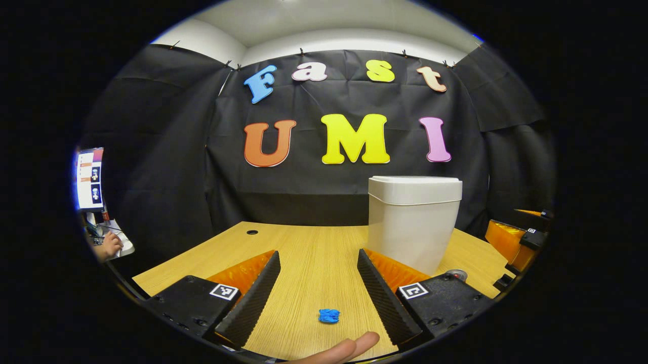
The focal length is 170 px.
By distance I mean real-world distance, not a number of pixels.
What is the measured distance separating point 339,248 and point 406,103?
89.4 centimetres

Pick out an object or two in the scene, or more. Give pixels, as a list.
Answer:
- crumpled paper (329, 316)

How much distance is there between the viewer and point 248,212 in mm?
802

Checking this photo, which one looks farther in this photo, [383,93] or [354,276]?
[383,93]

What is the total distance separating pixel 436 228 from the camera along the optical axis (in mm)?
263

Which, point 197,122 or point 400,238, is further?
point 197,122

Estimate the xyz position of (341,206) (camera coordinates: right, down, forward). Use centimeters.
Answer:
(8.8, 11.2, 76.5)

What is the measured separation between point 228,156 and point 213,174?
0.147 meters

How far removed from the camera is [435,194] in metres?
0.253

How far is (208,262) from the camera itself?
0.341 meters

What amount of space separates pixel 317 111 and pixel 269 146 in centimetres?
32.7

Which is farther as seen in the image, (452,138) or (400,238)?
(452,138)

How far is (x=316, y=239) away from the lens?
603 mm

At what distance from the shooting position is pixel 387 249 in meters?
0.281

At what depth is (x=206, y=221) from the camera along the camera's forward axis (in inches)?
29.42

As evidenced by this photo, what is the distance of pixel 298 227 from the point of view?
0.753 m

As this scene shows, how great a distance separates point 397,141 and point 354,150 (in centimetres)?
23.3

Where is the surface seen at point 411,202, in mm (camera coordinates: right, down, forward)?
(157, 35, 259)
